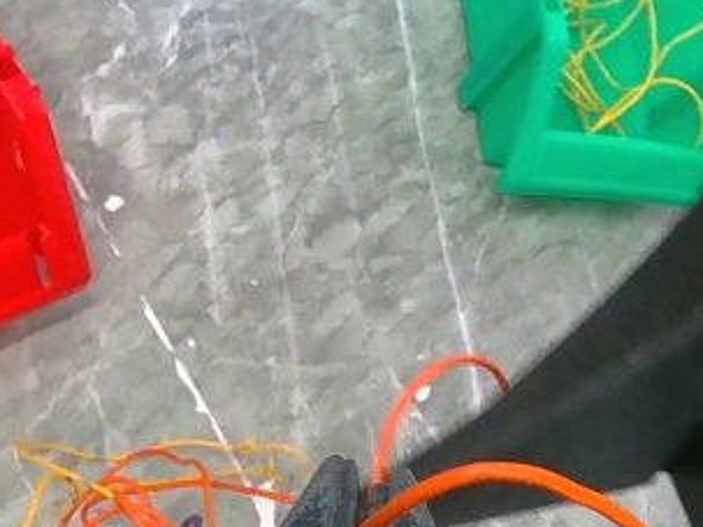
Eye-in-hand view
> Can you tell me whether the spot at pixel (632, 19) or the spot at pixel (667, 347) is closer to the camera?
the spot at pixel (667, 347)
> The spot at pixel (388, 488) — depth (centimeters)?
12.8 centimeters
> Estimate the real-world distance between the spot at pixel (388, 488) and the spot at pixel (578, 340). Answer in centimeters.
6.0 centimeters
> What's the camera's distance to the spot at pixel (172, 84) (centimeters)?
41.9 centimeters
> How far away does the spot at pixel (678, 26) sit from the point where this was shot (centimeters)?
48.2 centimeters
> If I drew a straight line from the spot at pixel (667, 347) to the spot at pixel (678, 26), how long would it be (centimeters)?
36.0 centimeters
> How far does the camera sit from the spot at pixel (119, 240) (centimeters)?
38.6 centimeters
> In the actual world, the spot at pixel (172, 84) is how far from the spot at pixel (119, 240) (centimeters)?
7.3 centimeters
